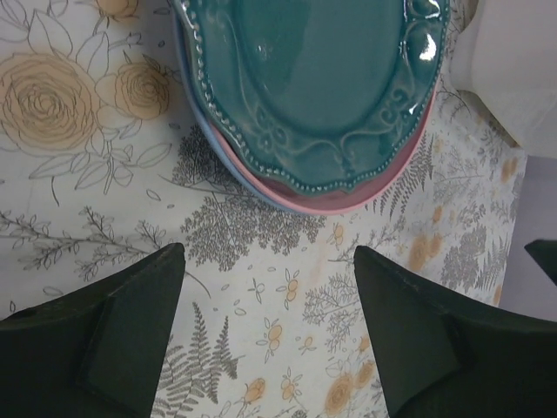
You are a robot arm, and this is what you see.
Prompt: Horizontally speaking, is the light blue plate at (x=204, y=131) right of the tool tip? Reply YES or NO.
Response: NO

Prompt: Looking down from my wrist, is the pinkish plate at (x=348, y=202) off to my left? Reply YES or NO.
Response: NO

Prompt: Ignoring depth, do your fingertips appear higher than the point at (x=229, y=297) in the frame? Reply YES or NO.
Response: YES

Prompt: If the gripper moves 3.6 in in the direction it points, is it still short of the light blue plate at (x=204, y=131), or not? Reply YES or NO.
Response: NO

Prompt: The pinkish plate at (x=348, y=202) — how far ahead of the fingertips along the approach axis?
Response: About 0.065 m

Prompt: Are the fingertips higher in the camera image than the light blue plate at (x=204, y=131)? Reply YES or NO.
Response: NO

